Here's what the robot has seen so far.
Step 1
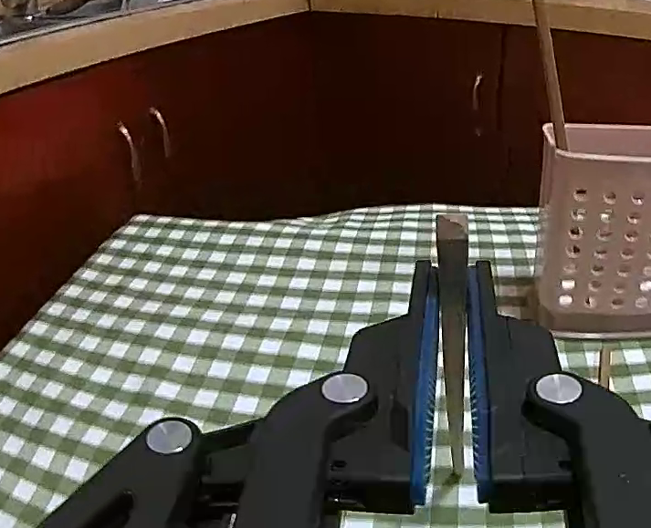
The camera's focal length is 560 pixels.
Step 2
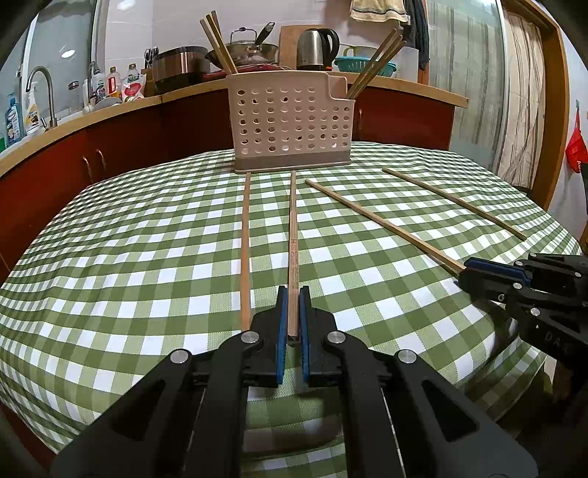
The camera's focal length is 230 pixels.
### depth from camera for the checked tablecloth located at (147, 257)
16.6 centimeters

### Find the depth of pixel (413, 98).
55.0 centimeters

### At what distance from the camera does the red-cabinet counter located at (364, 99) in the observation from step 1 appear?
93.5 centimeters

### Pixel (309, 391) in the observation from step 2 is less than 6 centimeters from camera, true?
no

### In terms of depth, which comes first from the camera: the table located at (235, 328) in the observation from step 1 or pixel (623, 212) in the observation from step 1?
pixel (623, 212) in the observation from step 1

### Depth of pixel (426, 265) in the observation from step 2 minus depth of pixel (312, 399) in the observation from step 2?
6.9 centimeters

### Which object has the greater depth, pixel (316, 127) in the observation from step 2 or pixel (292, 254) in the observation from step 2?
pixel (316, 127) in the observation from step 2

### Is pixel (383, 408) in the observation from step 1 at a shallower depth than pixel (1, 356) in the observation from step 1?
yes

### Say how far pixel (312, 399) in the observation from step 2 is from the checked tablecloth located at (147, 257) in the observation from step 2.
16.8 centimeters

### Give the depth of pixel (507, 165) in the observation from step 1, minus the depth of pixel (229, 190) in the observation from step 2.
57.0 centimeters

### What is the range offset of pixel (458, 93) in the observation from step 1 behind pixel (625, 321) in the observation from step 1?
45.8 centimeters

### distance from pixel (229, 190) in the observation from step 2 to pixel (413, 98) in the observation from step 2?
66.5 centimeters

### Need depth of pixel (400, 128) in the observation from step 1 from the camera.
92.0 centimeters

